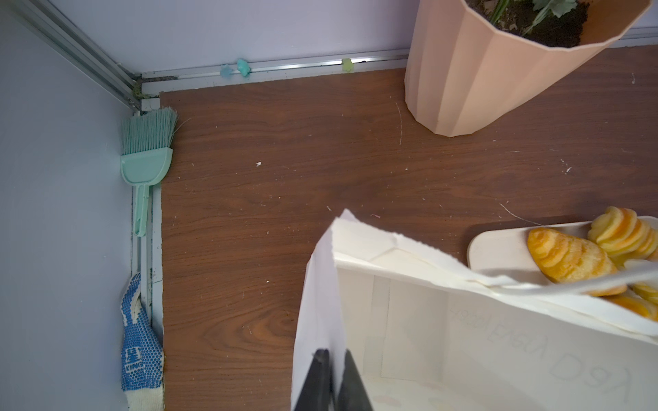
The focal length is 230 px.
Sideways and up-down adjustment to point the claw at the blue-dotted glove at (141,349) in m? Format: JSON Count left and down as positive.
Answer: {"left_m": 0.283, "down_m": 0.232}
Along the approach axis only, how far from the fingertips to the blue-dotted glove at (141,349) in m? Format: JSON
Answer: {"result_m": 0.163}
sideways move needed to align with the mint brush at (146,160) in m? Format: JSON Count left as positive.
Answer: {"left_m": 0.309}
